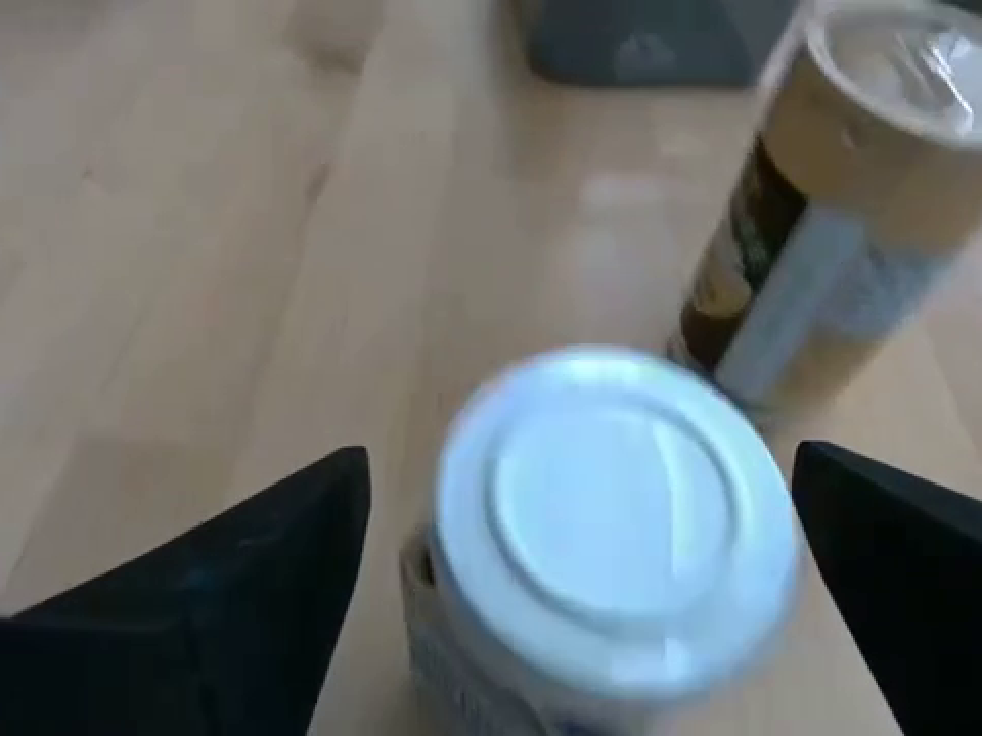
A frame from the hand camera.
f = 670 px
If this shot were printed on clear film and looked at from the front, would the white cap located at (616, 530) appear on the left or right of the tan cylinder located at (919, 113)?
Left.
Suppose this photo were printed on window glass so it reads correctly from indoors. Seen from outdoors, is the tan cylinder located at (919, 113) to the left or right of the white cap located at (616, 530)?
Left.
Scanning the photo from top to bottom, do you reach the white cap located at (616, 530) before the tan cylinder located at (919, 113)?
No.
